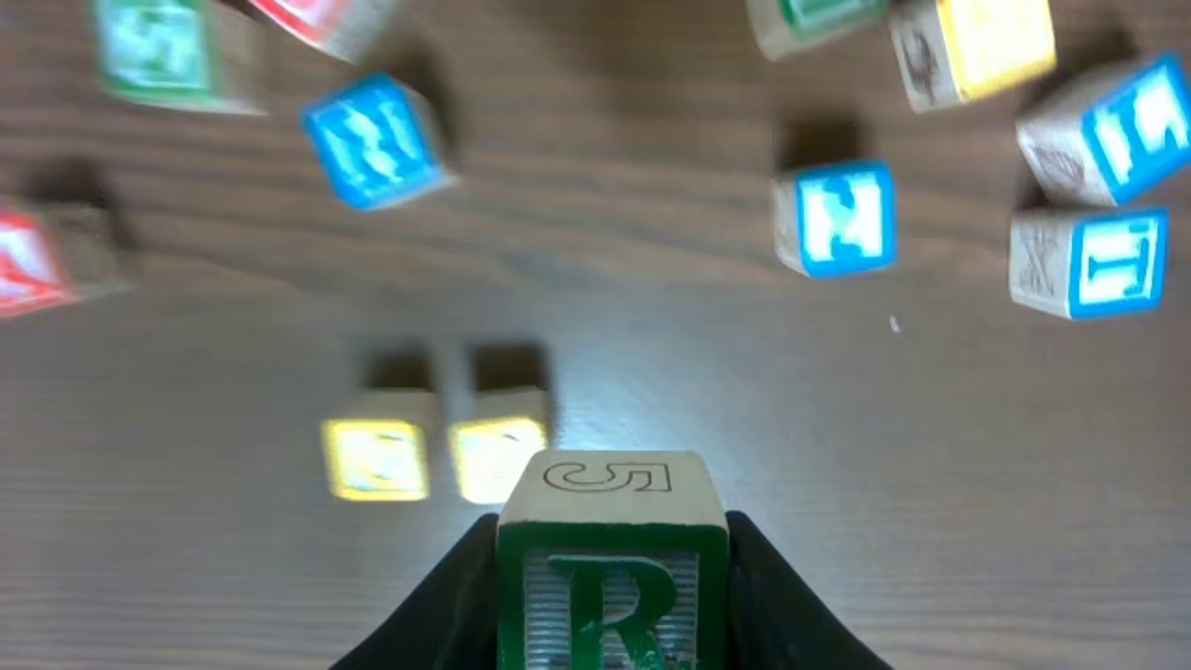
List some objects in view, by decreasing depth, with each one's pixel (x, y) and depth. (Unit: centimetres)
- yellow letter block: [376, 451], 20.9 cm
- yellow letter block: [492, 451], 20.9 cm
- blue letter block: [1076, 267], 19.2 cm
- blue letter block: [842, 218], 18.8 cm
- blue letter block: [374, 140], 18.2 cm
- blue letter block: [1137, 136], 18.1 cm
- yellow letter block: [951, 53], 17.5 cm

